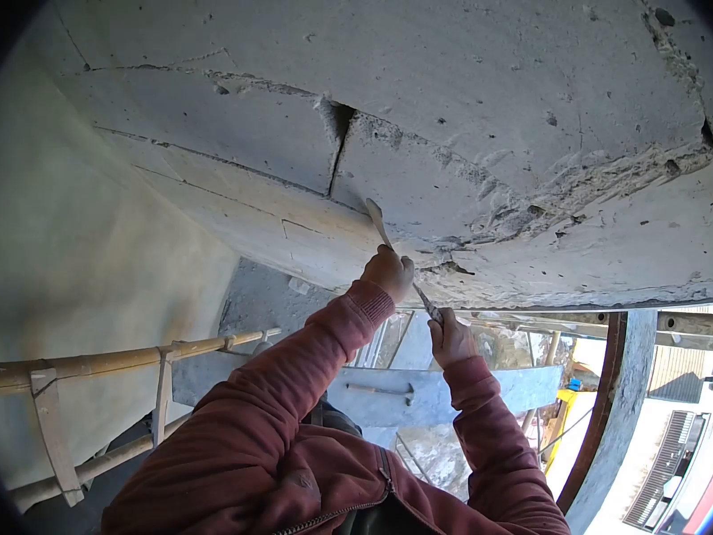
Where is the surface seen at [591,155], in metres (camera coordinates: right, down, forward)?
(0.169, -0.083, 0.130)

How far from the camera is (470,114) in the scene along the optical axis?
0.526ft

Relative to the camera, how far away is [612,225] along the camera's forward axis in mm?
170

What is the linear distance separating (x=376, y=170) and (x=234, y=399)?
282mm

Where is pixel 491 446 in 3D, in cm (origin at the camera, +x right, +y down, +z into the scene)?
(18.9, 25.5, 29.3)

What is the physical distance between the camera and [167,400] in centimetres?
65.2

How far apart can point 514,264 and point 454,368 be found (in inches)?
7.27

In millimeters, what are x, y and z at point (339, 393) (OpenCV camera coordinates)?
(-80, 567, 1145)

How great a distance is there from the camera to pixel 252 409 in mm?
223

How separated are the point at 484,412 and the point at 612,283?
266 millimetres

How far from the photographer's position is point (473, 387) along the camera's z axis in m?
0.36

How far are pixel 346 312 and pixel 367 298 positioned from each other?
0.107 feet

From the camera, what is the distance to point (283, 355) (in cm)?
29.8

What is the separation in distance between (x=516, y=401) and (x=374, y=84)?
6.232 ft

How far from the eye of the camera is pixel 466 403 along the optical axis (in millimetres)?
358

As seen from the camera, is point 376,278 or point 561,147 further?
point 376,278

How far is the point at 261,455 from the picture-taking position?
0.17m

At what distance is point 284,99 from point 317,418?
57.3cm

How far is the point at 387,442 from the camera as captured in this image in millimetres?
1963

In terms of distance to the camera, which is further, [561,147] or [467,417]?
[467,417]
